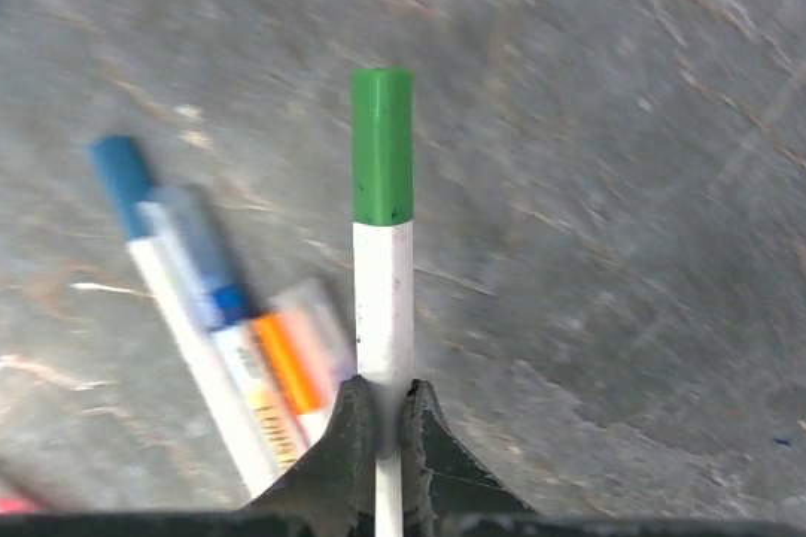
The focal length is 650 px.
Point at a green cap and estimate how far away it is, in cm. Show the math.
Pixel: (379, 84)
Edge pixels: (381, 69), (383, 225)
Span in the image = sqrt((383 - 381)^2 + (225 - 69)^2) = 156 px
True span ≈ 2.9 cm
Depth = focal length * true span / span in the image = 650 * 2.9 / 156 = 12.1 cm
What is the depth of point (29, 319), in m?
0.21
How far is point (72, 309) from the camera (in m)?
0.20
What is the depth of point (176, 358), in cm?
20.1
